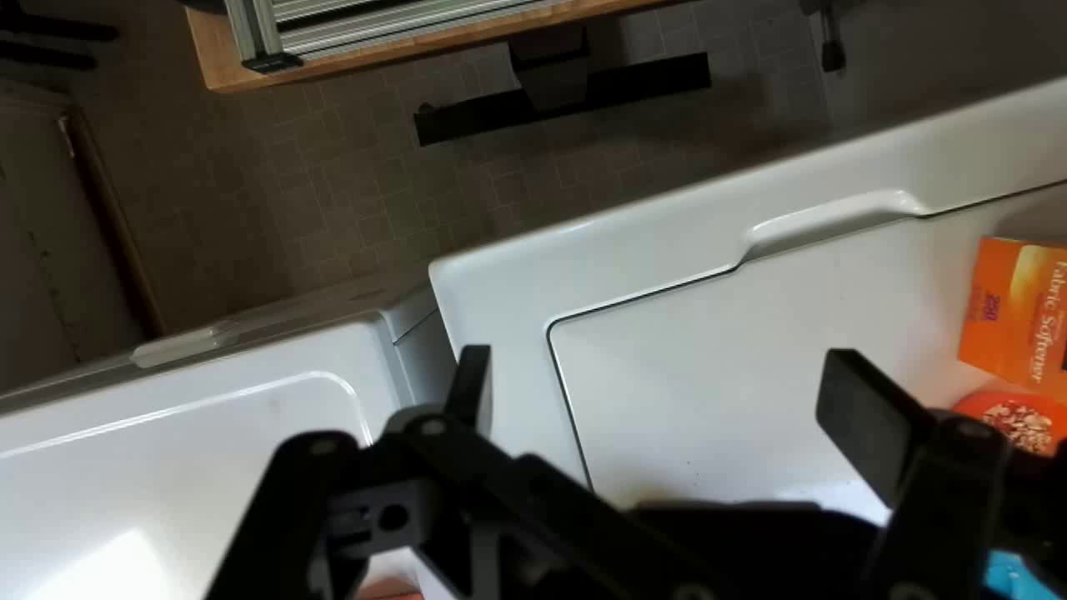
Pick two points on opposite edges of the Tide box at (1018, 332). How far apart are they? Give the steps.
Real span ≈ 10.3 cm
Endpoints: (1011, 382), (1032, 244)
Span in pixels = √((1032 − 1011)² + (382 − 244)²) = 140 px
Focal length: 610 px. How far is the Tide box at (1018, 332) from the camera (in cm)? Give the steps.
Depth = focal length × real span ÷ span in pixels = 610 × 10.3 ÷ 140 = 44.9 cm
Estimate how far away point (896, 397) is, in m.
0.130
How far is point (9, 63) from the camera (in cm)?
139.8
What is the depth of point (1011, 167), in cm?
50.4
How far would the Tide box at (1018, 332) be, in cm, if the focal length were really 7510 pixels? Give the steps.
Depth = focal length × real span ÷ span in pixels = 7510 × 10.3 ÷ 140 = 552.5 cm
